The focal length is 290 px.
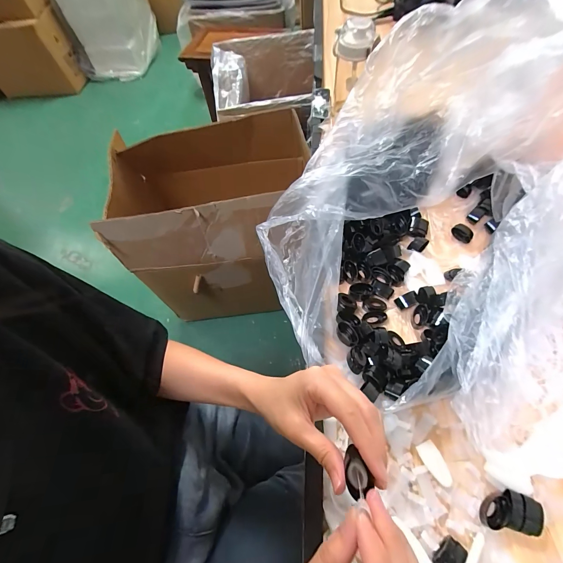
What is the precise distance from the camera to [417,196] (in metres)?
0.46

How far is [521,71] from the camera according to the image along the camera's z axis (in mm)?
355

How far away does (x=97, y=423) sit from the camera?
26.2cm

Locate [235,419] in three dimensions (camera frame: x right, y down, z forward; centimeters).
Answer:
(-6.8, 20.9, 44.6)

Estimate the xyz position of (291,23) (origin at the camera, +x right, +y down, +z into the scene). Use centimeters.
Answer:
(6.1, -150.9, 162.6)

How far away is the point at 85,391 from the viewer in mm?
252

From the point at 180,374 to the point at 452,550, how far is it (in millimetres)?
338

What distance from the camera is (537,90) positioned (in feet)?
1.16

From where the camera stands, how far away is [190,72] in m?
2.02

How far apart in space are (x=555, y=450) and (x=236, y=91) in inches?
40.15

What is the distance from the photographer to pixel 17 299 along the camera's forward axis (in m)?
0.22

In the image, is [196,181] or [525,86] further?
[196,181]

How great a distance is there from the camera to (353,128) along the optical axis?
458mm

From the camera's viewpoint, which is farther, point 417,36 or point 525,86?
point 417,36

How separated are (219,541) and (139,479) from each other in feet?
0.46

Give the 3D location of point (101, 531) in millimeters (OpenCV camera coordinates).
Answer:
(-153, 213, 259)

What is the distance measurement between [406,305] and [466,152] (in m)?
0.26

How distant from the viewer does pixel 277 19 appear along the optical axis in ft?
5.47

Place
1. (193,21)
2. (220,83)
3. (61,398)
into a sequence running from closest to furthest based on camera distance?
(61,398) → (220,83) → (193,21)

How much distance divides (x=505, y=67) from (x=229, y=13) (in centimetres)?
233.2

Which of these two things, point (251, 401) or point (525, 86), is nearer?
point (251, 401)

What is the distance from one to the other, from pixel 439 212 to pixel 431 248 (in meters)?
0.08

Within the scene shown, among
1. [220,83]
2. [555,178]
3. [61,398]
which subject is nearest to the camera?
[61,398]
